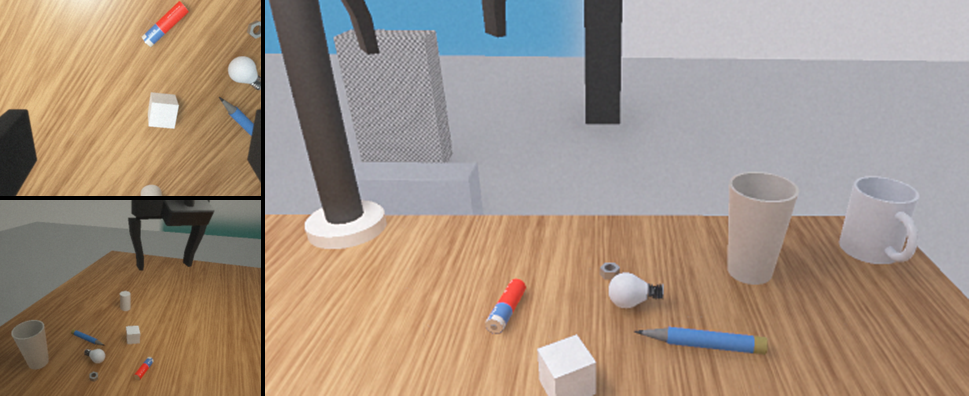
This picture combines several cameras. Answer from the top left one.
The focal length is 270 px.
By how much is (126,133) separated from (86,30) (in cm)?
16.5

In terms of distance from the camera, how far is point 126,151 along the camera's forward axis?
0.43m

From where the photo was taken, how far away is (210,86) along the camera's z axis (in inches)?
15.13

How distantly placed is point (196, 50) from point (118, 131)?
0.17 meters

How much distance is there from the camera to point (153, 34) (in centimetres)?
33.9

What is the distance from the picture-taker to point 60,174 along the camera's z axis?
0.45m

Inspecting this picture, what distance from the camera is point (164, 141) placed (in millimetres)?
423

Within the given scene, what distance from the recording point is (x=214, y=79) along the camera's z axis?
380 mm

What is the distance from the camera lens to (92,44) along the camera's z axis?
1.193 feet

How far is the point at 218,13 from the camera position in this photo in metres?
0.34

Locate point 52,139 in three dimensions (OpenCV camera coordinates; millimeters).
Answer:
(-121, 64, 425)

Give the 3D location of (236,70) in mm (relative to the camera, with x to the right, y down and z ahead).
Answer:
(138, -36, 342)

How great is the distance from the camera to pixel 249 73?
1.110 feet

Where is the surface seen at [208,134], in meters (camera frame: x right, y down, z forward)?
(0.123, 0.056, 0.416)
